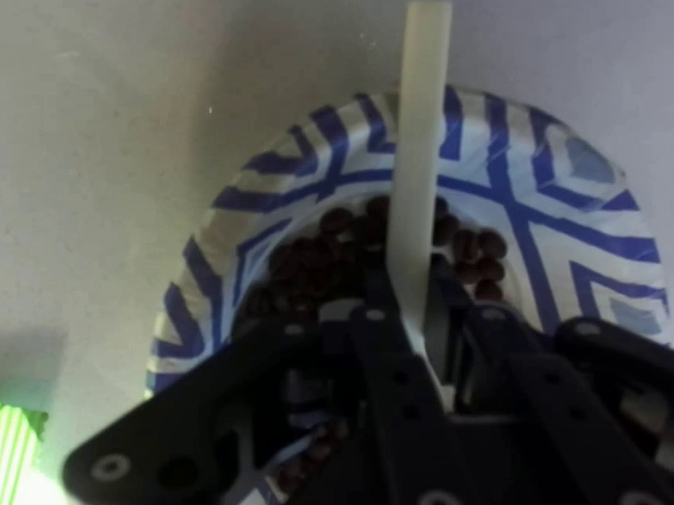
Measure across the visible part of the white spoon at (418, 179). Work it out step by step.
Physical size ≈ 1.1 cm
Endpoints: (393, 178), (436, 181)
Apparent size = √((436 - 393)² + (181 - 178)²) = 43 px
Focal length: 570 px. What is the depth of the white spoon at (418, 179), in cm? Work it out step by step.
Distance from the camera = focal length · physical size / apparent size = 570 · 1.1 / 43 = 14.6 cm
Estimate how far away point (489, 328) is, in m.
0.123
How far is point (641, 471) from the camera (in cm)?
7.3
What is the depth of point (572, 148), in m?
0.159
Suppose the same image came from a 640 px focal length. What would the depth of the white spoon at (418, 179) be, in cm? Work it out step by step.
Distance from the camera = focal length · physical size / apparent size = 640 · 1.1 / 43 = 16.4 cm
